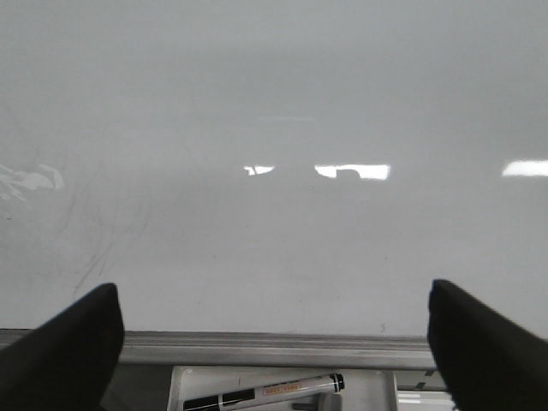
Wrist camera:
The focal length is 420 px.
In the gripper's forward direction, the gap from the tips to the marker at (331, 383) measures 19.5 cm.
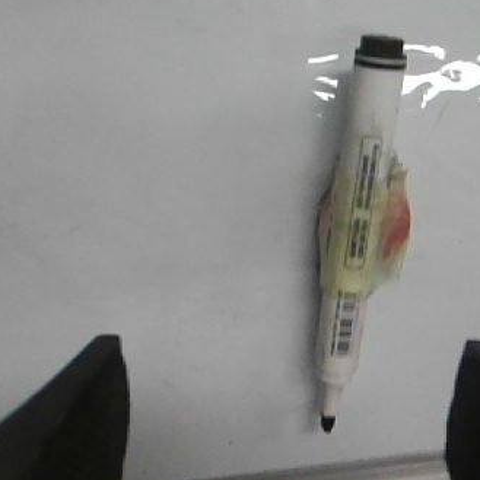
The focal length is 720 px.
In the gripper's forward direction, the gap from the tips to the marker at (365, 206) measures 10.3 cm.
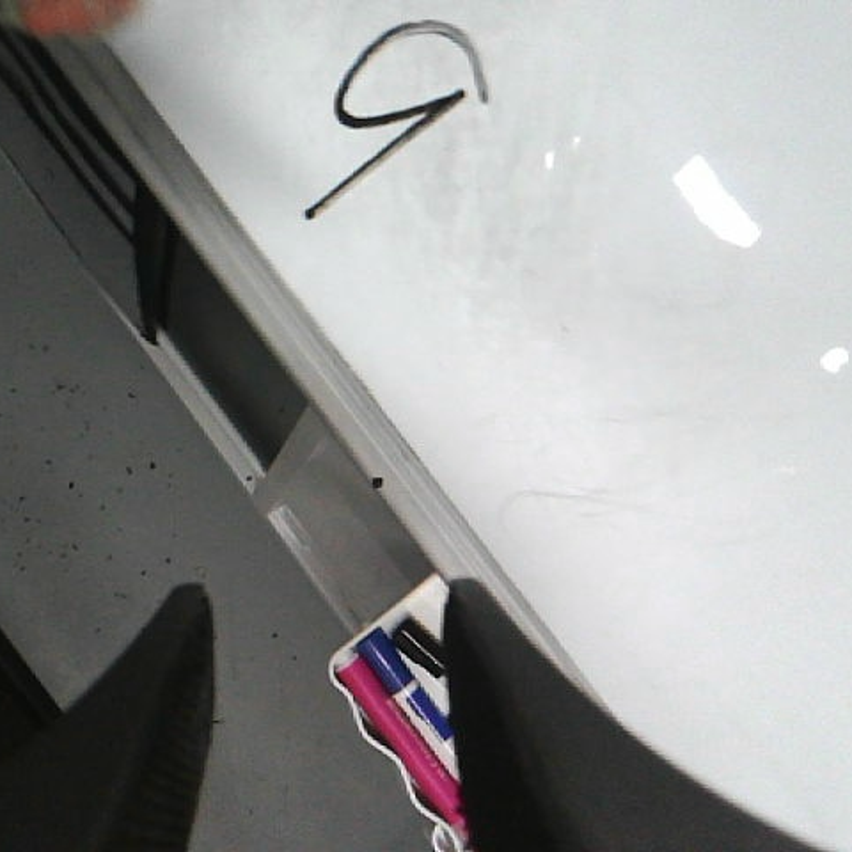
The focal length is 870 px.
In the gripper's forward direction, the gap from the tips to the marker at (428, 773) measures 23.5 cm.
